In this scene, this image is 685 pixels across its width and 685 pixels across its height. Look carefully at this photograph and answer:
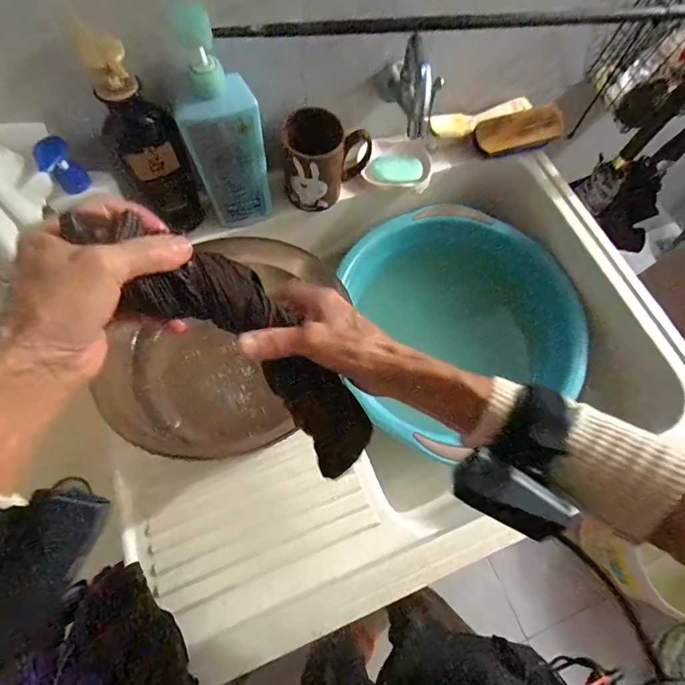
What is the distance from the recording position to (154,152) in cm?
46.3

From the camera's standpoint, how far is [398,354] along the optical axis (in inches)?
11.31

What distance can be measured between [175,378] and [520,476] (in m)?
0.421

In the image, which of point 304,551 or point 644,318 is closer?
point 304,551

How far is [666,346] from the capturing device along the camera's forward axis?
543 millimetres

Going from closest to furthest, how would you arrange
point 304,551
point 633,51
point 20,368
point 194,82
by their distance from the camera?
1. point 20,368
2. point 194,82
3. point 304,551
4. point 633,51

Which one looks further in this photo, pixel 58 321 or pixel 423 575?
pixel 423 575

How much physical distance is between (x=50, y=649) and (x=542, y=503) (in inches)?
17.27

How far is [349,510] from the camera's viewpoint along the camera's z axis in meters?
0.490

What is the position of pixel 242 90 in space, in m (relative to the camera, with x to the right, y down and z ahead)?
(-0.104, -0.262, 0.433)

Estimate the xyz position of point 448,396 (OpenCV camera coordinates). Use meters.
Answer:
(0.072, 0.037, 0.282)

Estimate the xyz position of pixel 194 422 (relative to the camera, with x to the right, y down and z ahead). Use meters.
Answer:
(-0.182, 0.099, 0.510)

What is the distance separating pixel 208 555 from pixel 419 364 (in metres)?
0.361

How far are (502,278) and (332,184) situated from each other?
12.34 inches

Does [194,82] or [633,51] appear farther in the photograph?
[633,51]

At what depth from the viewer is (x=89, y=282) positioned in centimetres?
21.7

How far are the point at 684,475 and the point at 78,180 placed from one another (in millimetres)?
586

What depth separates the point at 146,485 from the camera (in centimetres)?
50.7

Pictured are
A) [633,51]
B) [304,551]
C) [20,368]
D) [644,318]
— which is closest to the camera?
[20,368]

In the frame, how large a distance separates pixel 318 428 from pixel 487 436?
0.409ft

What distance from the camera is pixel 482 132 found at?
622 millimetres

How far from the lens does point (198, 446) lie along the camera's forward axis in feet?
1.646

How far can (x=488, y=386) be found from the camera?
28.0cm
